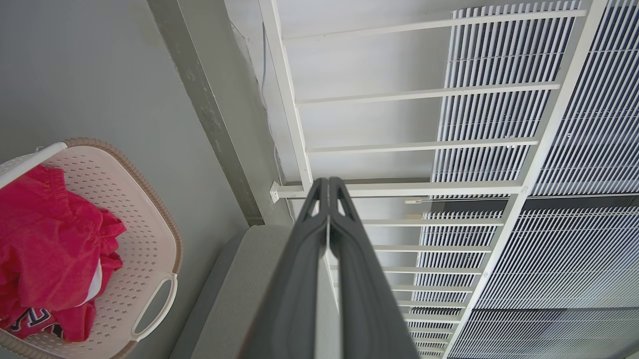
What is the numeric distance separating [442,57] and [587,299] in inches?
64.64

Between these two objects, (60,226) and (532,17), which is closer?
(60,226)

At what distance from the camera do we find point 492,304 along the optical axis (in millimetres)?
1418

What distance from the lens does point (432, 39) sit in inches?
33.81

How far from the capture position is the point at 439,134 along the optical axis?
895 millimetres

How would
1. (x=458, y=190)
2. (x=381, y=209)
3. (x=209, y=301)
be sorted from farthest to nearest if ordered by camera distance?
(x=381, y=209) → (x=458, y=190) → (x=209, y=301)

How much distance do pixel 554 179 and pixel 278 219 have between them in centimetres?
120.6

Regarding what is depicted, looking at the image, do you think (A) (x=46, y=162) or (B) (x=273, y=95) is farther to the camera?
(B) (x=273, y=95)

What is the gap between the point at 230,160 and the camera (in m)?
0.806

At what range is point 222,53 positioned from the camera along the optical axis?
73.7 centimetres

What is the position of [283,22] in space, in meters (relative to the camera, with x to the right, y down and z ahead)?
(-0.124, -0.529, 0.858)

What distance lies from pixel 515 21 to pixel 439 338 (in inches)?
70.02

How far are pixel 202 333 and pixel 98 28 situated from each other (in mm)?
665

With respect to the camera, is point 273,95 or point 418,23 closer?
point 418,23

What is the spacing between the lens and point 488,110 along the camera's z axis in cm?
82.0

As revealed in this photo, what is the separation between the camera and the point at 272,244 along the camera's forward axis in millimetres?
713

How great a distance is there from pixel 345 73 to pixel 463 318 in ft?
4.815

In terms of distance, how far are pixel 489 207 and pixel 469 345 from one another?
4.271ft

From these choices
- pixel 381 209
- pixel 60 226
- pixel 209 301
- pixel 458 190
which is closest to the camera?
pixel 60 226

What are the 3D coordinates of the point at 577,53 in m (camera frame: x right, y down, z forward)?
(0.738, -0.339, 0.654)

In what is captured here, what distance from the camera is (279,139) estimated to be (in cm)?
110.5

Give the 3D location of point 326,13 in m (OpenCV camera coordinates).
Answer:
(0.026, -0.546, 0.831)

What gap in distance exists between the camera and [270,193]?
1.047 meters
